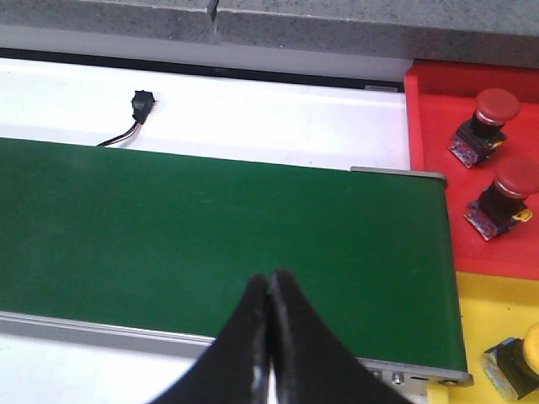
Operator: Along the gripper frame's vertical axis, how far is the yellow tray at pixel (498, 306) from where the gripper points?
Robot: down 14.0 cm
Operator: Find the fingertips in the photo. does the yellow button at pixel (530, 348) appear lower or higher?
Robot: lower
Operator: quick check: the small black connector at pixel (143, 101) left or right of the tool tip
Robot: left
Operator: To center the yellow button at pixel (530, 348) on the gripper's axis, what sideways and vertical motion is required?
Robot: right 16.1 cm, then down 11.2 cm
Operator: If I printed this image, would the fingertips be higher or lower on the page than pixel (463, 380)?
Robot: higher
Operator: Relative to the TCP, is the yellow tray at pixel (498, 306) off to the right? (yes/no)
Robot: yes
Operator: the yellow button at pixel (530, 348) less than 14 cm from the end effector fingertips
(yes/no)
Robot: no
